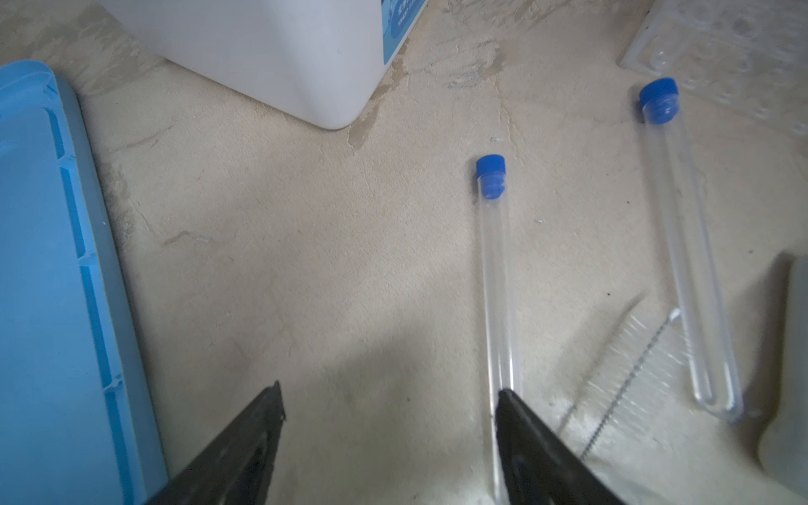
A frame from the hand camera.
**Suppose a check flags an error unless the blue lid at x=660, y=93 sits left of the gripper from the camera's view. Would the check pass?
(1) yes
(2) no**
(2) no

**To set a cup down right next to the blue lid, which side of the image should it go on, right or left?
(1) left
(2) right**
(2) right

